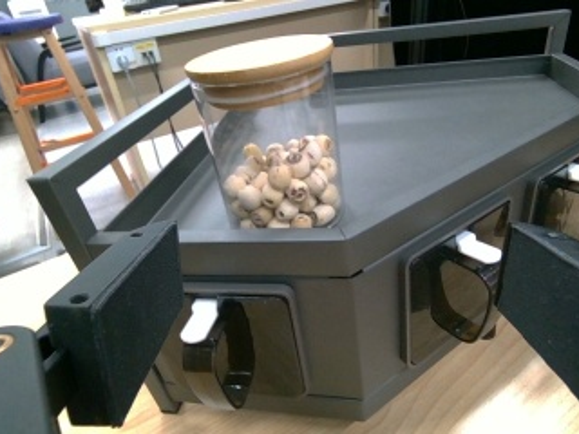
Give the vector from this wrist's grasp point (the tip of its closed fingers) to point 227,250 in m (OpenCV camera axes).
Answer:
(-0.040, 0.007, 0.055)

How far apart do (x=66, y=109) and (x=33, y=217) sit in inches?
70.66

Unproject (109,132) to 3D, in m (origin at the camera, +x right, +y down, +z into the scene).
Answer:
(-0.096, -0.045, 0.213)

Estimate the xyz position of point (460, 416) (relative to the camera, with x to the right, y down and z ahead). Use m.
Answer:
(0.095, 0.111, 0.213)

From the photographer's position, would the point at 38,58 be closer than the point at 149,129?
No

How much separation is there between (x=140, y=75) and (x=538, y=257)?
151.4cm

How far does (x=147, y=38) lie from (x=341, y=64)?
32.03 inches

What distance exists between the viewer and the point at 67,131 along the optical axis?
2.770 m

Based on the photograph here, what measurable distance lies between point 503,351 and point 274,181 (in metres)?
0.188

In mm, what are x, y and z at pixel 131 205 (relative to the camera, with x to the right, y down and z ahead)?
(-86, -6, 216)

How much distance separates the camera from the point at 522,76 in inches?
13.98

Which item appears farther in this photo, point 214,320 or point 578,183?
point 578,183

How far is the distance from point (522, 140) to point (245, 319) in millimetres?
170

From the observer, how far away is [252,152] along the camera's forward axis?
170 mm

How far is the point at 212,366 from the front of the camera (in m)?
0.160

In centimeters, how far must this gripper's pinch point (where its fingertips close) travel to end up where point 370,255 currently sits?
5.6

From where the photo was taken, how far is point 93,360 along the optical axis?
66 mm

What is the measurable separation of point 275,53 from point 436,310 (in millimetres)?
143

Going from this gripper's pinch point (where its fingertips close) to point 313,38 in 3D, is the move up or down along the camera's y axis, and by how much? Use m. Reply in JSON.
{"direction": "up", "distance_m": 0.090}

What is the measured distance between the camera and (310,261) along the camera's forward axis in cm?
16.2

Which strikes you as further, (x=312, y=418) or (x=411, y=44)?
(x=411, y=44)

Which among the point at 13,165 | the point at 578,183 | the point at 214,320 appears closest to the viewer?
the point at 214,320

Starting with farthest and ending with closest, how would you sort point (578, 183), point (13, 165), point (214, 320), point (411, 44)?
point (13, 165) → point (411, 44) → point (578, 183) → point (214, 320)

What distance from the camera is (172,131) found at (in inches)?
59.76

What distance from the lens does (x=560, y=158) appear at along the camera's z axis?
0.741ft

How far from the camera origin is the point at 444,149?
0.254 meters

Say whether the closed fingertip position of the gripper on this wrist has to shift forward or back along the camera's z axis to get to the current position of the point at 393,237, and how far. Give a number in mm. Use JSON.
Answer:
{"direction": "forward", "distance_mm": 56}
